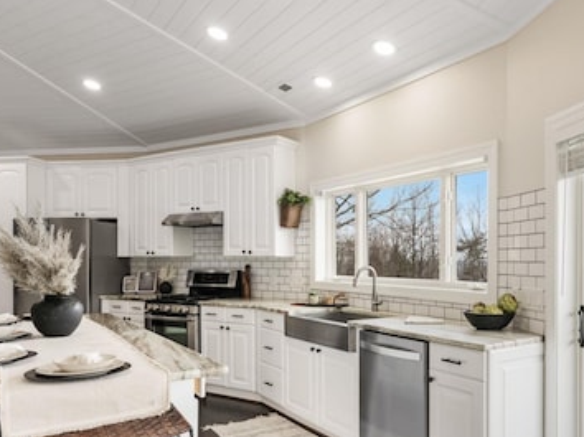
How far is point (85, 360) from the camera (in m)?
1.915
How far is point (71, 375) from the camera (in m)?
1.864
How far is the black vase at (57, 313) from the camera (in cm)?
274.0
